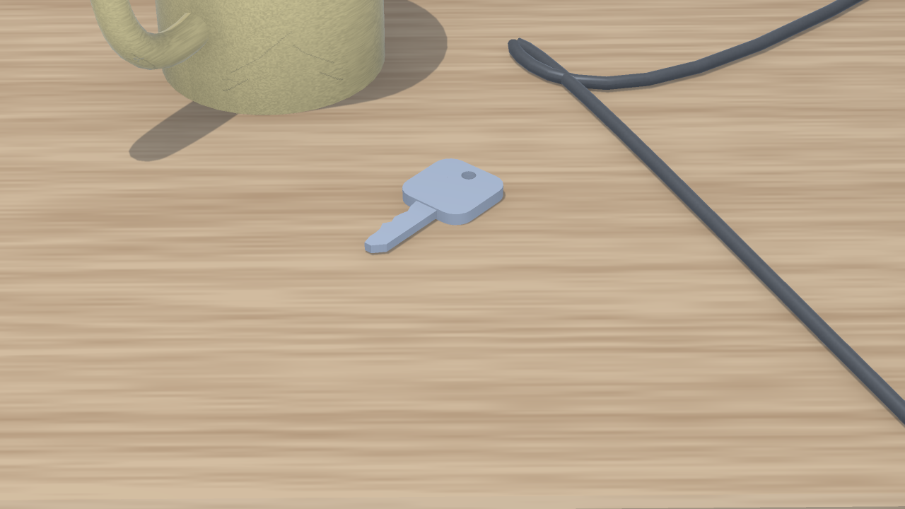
How far would I have to move to get from the key at <439, 200> to point <614, 84> in a straight line? A rough figure will do.
79 mm
From where this photo was taken, how far away is point <310, 105>? A rough figure will do.
562 mm
how far between point <303, 47> and point <318, 165>
A rough figure will do.
36 mm
How far is point <310, 105> located from point <170, 109>? A rough figure will do.
40 mm
i need the depth for point <303, 47>
A rough figure will do.
550 mm
